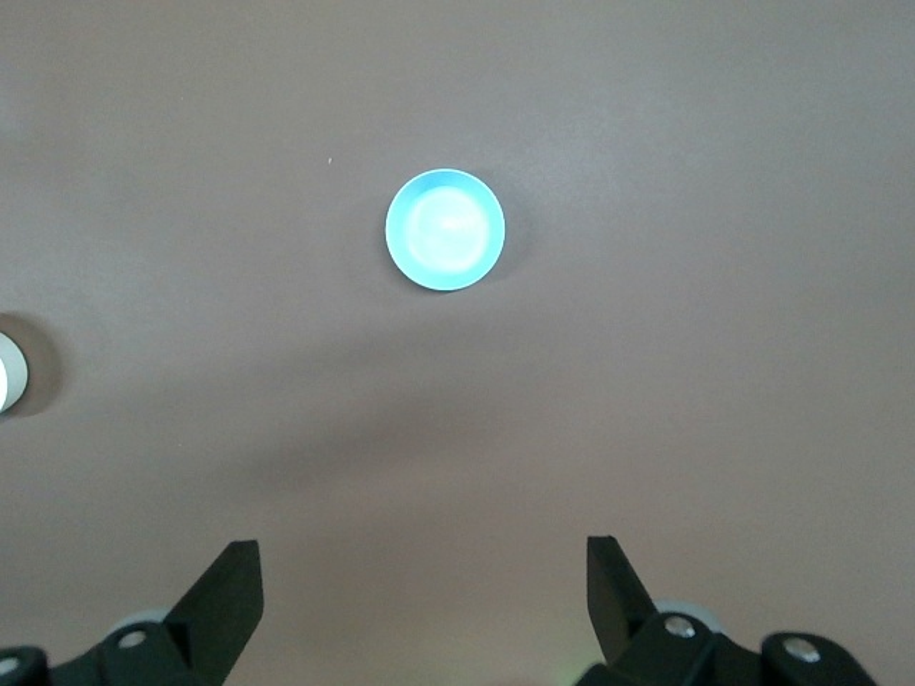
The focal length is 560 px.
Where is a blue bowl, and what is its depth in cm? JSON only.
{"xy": [445, 230], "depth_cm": 59.4}
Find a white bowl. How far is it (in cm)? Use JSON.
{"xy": [9, 365], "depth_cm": 60.7}
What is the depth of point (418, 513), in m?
0.654
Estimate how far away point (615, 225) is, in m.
0.597
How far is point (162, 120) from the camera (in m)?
0.590
